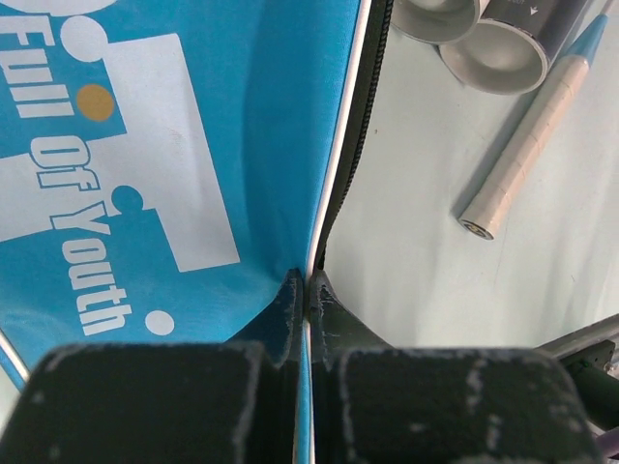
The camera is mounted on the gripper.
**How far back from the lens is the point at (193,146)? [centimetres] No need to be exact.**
I'd say 15 centimetres.

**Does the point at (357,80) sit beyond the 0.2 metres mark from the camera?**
nope

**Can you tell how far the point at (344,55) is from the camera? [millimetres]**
118 millimetres, roughly.

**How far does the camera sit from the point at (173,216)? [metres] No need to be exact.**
The camera is 0.15 metres from the point at (173,216).

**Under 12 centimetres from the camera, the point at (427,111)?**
nope

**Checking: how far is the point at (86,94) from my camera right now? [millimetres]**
Around 138 millimetres.

